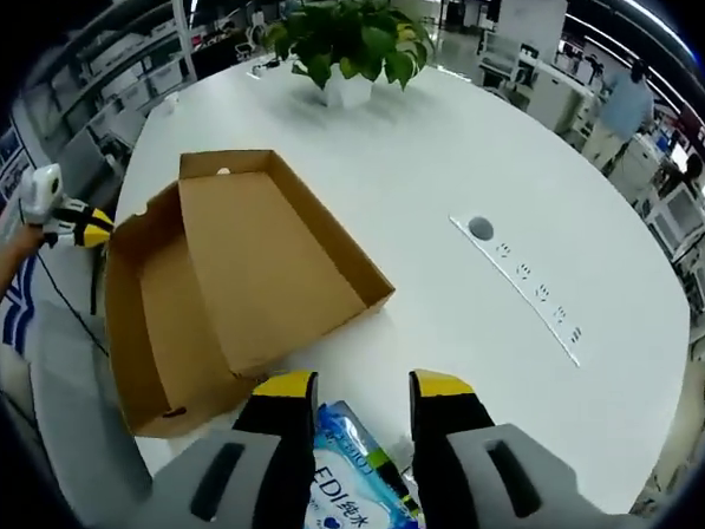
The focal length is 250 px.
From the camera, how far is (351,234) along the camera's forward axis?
32.5 centimetres

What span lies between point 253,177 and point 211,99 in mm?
732

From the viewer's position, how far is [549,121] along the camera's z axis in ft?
5.543

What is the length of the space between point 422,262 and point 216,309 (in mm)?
233

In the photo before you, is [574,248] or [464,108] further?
[464,108]

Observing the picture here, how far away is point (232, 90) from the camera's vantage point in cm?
71.5

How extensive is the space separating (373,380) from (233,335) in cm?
14.3

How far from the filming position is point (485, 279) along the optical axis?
281 millimetres

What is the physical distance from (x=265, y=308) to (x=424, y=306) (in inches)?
6.69

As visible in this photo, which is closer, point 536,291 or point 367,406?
point 367,406

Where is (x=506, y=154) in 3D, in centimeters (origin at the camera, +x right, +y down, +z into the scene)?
(32.1, -23.4, 41.4)

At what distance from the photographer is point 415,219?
1.090ft

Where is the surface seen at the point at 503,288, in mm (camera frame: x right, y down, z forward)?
(190, 31, 272)

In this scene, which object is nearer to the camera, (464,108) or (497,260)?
(497,260)

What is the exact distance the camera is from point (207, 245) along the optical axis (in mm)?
229

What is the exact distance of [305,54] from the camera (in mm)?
374

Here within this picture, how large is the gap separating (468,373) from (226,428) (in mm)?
273

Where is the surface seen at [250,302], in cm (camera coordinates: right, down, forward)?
(-9.0, 3.4, 20.6)

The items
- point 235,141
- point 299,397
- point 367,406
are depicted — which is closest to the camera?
point 299,397

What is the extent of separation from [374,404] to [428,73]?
987mm

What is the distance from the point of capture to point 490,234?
314mm

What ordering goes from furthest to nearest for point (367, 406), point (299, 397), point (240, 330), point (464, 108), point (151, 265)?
1. point (464, 108)
2. point (151, 265)
3. point (367, 406)
4. point (240, 330)
5. point (299, 397)

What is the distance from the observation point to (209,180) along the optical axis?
306 millimetres
